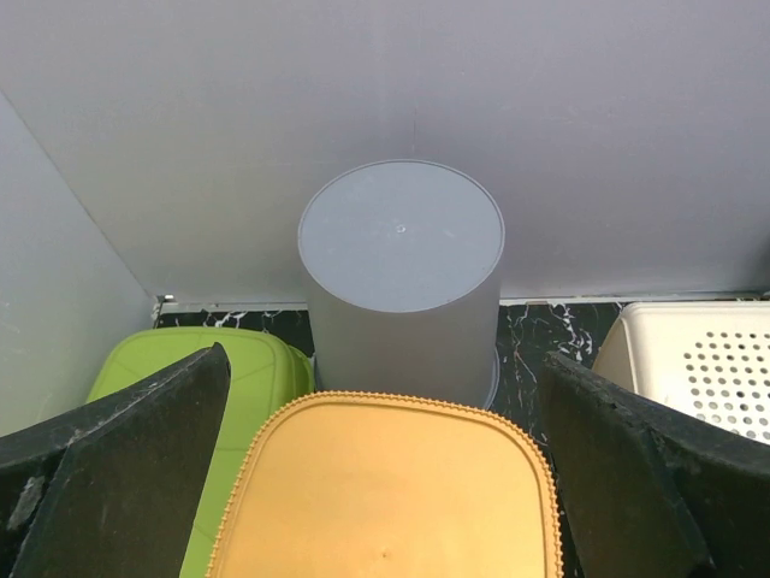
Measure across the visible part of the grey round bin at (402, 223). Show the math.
Actual span ≈ 17.2 cm
Opposite edges: (306, 278), (498, 286)
Apparent span = √((498 − 306)² + (286 − 278)²) = 192 px
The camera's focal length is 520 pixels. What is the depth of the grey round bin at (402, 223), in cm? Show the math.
Depth = focal length × actual span / apparent span = 520 × 17.2 / 192 = 46.6 cm
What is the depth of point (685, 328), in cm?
42.8
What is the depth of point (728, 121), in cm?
55.2
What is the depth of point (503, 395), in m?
0.67
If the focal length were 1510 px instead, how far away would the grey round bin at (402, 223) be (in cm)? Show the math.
Depth = focal length × actual span / apparent span = 1510 × 17.2 / 192 = 135.3 cm
